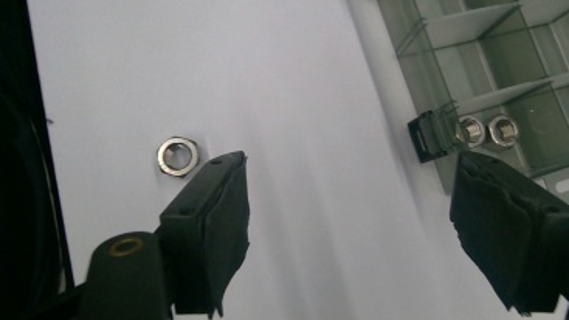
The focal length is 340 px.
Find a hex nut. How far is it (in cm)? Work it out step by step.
Location: (177, 146)
Edge pixels: (169, 175), (187, 139)
Size in pixels = √((187 - 169)² + (175 - 139)²) = 40 px
True size ≈ 2.2 cm
Distance from the camera = focal length · true size / size in pixels = 340 · 2.2 / 40 = 18.7 cm
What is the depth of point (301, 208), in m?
0.194
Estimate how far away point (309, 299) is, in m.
0.186
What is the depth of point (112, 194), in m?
0.179
